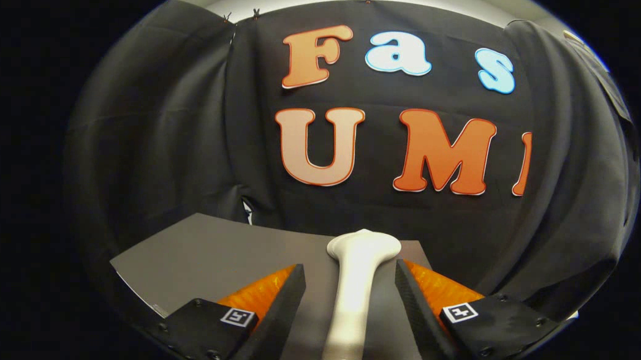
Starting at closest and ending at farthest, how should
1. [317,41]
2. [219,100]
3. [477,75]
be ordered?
[477,75] < [317,41] < [219,100]

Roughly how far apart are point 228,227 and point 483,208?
82.9 cm

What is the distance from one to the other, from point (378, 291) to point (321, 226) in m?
0.63

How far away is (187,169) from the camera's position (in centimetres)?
61.4

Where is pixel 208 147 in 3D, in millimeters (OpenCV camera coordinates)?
(-459, -149, 691)

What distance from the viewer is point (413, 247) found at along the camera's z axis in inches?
12.09

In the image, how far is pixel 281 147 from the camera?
776mm

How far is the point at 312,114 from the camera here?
0.70 metres

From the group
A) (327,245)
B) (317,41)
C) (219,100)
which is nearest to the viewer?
(327,245)

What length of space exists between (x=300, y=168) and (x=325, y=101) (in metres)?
0.31

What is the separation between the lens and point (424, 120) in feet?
1.90

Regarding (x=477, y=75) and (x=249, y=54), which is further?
(x=249, y=54)

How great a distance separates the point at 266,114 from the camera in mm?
754

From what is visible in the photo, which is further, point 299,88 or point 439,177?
point 299,88

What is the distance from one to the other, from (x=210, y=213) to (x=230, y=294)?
2.186ft

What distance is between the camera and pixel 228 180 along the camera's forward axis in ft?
2.67

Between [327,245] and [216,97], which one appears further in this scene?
[216,97]

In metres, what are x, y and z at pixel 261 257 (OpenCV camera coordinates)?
(-0.089, 0.127, 0.258)

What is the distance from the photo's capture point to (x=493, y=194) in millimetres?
534

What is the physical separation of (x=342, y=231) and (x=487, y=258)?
0.71 meters

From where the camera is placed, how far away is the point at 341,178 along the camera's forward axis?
736mm

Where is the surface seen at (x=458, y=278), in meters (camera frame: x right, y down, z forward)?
(0.628, 0.549, 0.646)

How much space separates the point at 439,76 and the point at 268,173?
825mm
